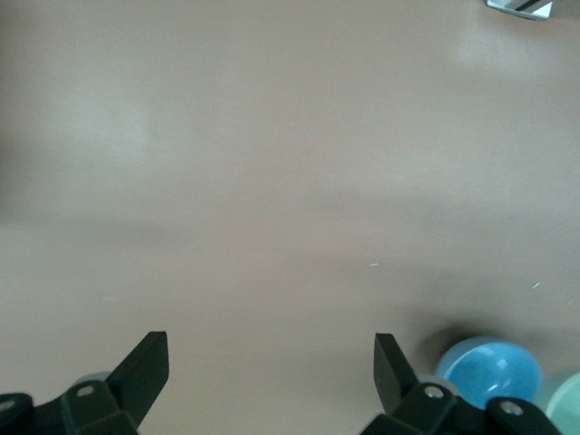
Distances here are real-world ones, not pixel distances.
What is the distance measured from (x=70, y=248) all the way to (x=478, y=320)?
1.786 feet

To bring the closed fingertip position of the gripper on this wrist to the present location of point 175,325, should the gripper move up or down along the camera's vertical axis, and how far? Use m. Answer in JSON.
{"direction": "down", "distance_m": 0.073}

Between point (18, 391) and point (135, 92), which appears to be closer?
point (135, 92)

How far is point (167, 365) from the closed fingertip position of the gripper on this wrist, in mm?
46

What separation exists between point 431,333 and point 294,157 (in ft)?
0.996

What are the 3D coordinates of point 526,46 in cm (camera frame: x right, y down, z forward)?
(29.0, -21.6, 43.1)

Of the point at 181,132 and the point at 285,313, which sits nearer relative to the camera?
the point at 181,132

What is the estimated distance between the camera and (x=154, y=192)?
0.425 metres

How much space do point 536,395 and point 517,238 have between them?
20.7 centimetres

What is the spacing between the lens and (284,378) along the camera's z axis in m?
0.476

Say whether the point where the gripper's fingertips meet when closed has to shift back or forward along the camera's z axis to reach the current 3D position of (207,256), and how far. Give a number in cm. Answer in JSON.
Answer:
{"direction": "forward", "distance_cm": 27.8}

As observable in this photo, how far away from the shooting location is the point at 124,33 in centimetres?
39.6

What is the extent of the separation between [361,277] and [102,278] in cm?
32.8

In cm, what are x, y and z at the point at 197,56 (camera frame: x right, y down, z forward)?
(-11.1, -19.1, 40.5)

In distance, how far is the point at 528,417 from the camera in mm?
91

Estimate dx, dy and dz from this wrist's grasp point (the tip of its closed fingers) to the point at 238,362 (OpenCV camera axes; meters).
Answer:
(-0.062, 0.127, 0.303)

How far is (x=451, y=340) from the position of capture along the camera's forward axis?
485 millimetres

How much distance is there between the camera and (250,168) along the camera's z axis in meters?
0.429

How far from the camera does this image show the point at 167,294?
0.446 meters

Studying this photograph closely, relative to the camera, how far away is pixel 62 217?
421mm

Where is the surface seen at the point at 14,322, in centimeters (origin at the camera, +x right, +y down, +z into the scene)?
(-34.9, 12.7, 43.7)

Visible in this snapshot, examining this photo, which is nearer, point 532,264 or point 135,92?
point 135,92

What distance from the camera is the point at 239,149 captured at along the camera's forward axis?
0.425m

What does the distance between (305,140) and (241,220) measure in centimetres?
12.6

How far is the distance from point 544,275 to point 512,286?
1.87 inches
